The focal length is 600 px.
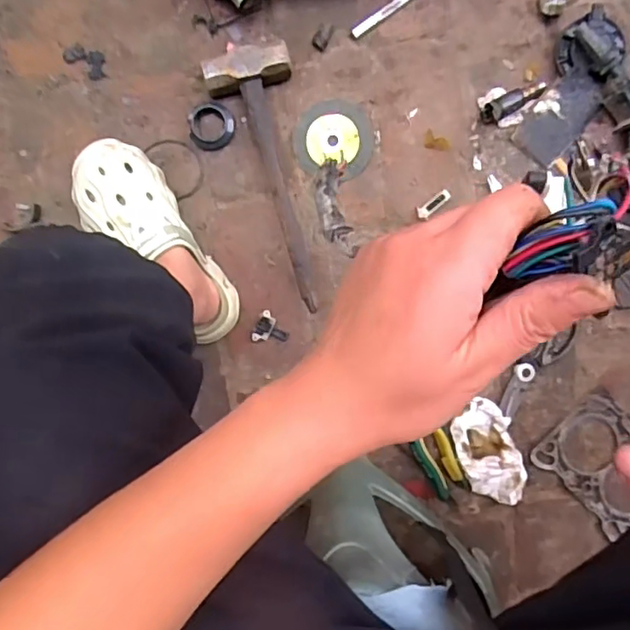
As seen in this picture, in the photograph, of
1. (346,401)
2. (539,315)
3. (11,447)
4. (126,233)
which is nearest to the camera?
(539,315)

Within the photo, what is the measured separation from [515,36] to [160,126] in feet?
1.518

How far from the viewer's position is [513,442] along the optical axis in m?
0.794

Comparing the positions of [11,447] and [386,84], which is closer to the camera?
[11,447]

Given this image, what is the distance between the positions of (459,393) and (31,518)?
7.98 inches

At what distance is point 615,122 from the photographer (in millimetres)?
733

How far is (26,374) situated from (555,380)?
2.244ft

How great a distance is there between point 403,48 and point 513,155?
19.5cm

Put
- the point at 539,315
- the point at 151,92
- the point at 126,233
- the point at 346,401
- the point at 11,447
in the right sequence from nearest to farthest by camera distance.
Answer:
the point at 539,315 < the point at 346,401 < the point at 11,447 < the point at 126,233 < the point at 151,92

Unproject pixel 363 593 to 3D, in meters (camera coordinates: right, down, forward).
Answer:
(0.040, 0.230, 0.492)

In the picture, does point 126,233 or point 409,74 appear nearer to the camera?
point 126,233

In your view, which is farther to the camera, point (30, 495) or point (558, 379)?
point (558, 379)

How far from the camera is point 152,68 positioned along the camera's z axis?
74.4 cm

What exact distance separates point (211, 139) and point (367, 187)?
20.8 centimetres

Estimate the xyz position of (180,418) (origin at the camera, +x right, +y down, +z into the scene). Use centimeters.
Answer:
(-8.4, 6.5, 37.2)

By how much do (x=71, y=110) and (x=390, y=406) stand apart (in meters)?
0.681

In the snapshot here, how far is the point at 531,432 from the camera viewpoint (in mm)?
794

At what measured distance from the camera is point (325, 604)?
0.400 meters

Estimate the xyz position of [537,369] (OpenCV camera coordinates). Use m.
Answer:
(0.294, 0.071, 0.787)

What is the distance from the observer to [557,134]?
752 millimetres

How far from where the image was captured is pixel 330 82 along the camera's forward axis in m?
0.752

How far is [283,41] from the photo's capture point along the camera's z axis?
72.1cm

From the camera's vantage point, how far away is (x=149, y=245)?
650mm
